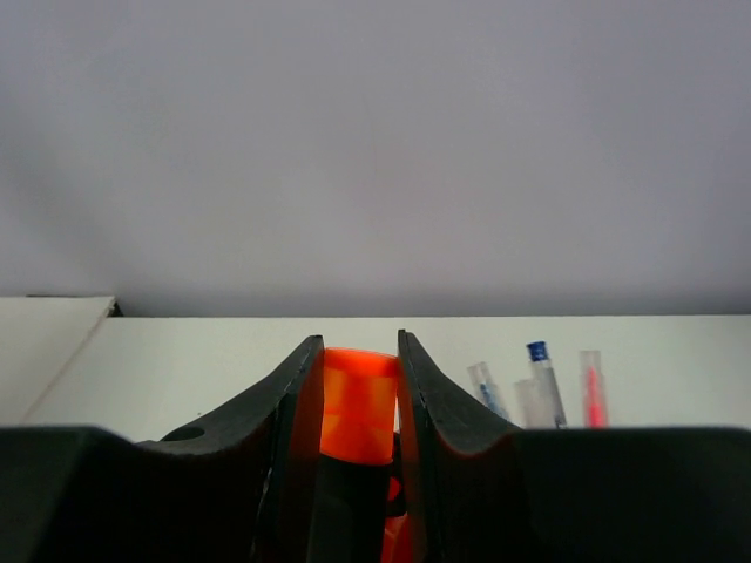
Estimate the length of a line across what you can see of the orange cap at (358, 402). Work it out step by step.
Actual size ≈ 3.3 cm
Opposite edges: (354, 462), (362, 351)
Apparent size = √((362 − 354)² + (462 − 351)²) = 111 px
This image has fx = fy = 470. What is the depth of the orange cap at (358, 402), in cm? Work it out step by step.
Distance from the camera = focal length × actual size / apparent size = 470 × 3.3 / 111 = 14.0 cm
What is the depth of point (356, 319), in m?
0.421
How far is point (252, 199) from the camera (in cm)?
38.1
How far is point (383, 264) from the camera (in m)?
0.414
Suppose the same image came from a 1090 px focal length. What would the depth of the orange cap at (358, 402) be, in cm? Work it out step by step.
Distance from the camera = focal length × actual size / apparent size = 1090 × 3.3 / 111 = 32.4 cm
